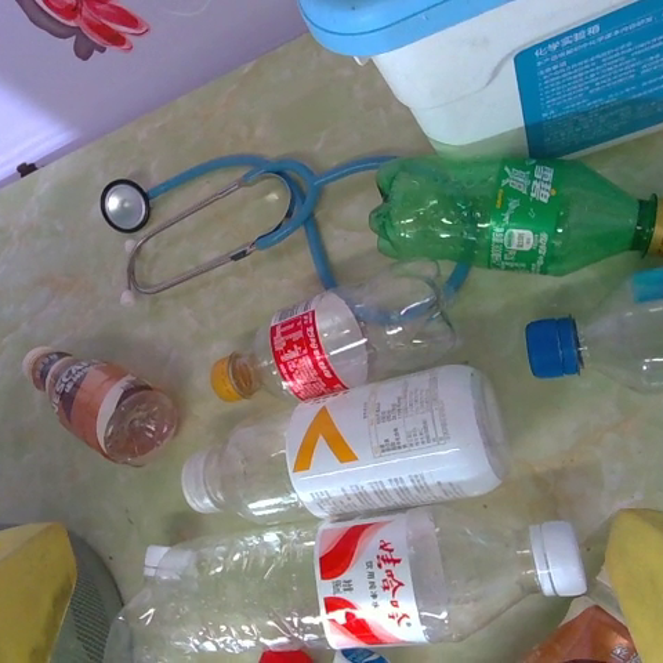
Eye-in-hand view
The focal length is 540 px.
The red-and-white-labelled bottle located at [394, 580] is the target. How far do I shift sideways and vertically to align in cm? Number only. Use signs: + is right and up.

2.9, -13.5

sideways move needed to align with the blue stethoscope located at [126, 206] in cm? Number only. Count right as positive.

-17.6

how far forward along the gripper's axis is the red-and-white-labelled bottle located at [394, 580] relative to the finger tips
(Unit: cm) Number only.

10.7

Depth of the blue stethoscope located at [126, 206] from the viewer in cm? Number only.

46.1

